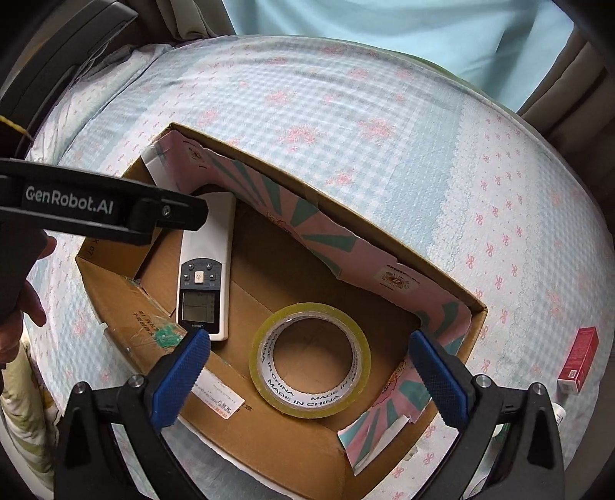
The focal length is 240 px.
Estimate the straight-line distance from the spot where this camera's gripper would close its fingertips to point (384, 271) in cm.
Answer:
6.8

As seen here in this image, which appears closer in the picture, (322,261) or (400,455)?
(400,455)

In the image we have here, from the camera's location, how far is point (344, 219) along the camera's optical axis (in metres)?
0.144

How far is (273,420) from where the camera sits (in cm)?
15.7

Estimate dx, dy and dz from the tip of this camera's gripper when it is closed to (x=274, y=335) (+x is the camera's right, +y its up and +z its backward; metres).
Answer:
(-0.030, -0.025, -0.066)

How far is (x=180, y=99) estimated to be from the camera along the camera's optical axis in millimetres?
349

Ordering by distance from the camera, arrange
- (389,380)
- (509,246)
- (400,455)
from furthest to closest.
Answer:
1. (509,246)
2. (389,380)
3. (400,455)

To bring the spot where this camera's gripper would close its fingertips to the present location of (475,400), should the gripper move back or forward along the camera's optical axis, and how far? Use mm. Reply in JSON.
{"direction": "back", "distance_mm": 74}

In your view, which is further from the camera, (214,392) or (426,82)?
(426,82)

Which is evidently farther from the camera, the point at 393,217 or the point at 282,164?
the point at 282,164

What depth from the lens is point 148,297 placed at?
229 mm

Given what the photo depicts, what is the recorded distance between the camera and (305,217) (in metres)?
0.173

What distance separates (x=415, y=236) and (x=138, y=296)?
307 millimetres

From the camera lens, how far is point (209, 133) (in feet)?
0.988

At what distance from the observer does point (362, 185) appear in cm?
25.5

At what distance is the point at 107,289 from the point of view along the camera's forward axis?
164mm

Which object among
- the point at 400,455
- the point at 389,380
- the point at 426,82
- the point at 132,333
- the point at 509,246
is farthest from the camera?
the point at 426,82

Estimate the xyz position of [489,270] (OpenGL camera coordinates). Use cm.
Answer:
(21.2, -0.9, -21.6)

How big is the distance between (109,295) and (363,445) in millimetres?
250

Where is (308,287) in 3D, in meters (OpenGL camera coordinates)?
(0.000, -0.023, -0.225)

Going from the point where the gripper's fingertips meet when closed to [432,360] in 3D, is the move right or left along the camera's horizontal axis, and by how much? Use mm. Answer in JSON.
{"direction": "right", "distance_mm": 51}

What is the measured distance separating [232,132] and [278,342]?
29.1 cm

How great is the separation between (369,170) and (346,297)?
0.504 feet

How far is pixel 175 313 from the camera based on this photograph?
0.228 metres

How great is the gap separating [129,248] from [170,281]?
0.212 ft

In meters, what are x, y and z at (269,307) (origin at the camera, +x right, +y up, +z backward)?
(-0.037, -0.043, -0.224)

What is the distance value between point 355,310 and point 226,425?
0.150 metres
